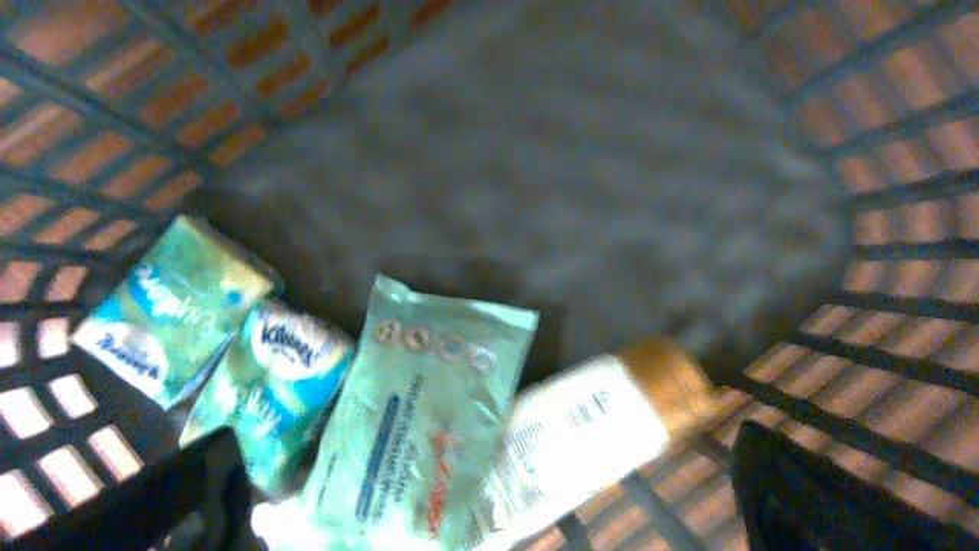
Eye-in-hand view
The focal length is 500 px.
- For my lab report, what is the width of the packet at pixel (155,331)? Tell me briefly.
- It measures about 0.05 m.
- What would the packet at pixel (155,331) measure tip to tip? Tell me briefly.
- Roughly 0.07 m.
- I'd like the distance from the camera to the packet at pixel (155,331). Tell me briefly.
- 0.22 m, roughly.
